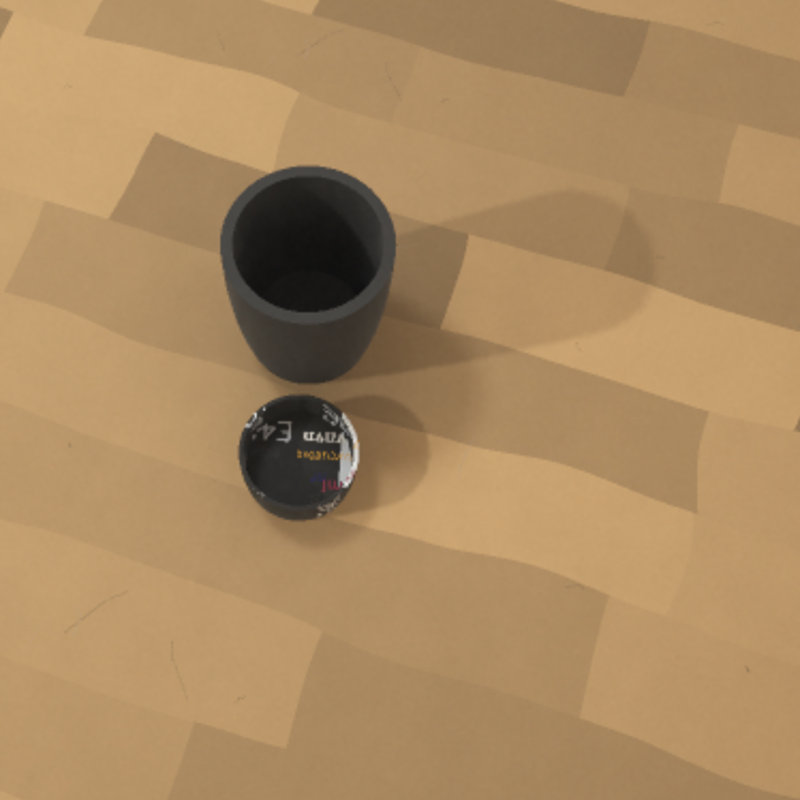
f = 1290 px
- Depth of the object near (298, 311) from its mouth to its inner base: 6 centimeters
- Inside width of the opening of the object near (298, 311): 5 centimeters
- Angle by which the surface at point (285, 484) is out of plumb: 90 deg
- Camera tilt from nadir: 19 deg
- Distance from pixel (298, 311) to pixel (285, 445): 5 centimeters
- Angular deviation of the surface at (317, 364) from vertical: 5 deg
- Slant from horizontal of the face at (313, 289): 0 deg
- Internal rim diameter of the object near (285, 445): 4 centimeters
